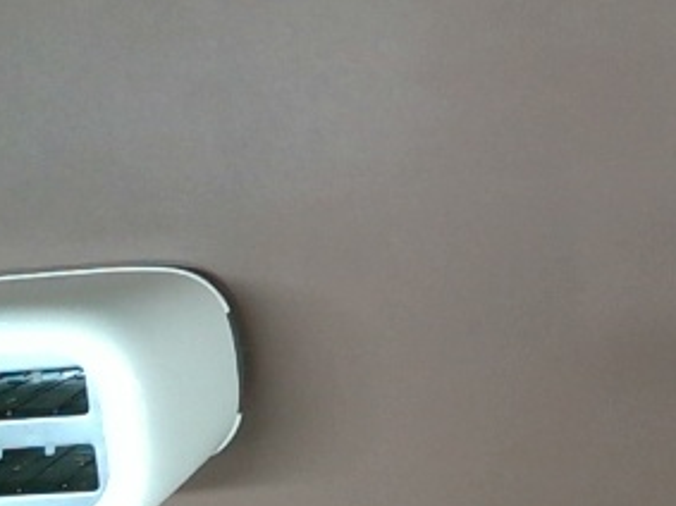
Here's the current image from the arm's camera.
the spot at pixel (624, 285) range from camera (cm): 61
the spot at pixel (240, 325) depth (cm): 66
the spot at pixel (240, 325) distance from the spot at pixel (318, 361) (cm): 6
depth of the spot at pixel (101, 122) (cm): 66
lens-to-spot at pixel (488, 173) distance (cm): 62
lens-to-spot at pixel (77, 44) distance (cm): 66
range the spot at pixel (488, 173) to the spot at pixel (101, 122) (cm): 27
